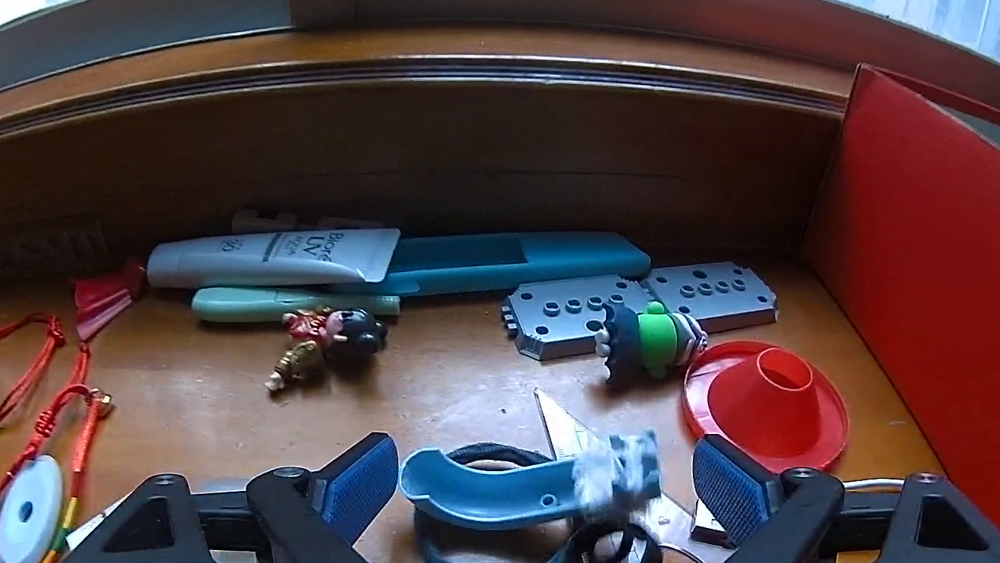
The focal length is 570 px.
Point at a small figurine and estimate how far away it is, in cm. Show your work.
Position in the image: (655, 340)
Edges: (641, 311), (661, 378)
Size in the image = √((661 − 641)² + (378 − 311)²) = 70 px
True size ≈ 2.8 cm
Distance from the camera = focal length × true size / size in the image = 570 × 2.8 / 70 = 22.8 cm
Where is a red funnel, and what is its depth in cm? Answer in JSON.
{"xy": [756, 395], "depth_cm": 19.9}
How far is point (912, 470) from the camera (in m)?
0.19
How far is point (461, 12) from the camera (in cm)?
30.9
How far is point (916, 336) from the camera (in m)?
0.22
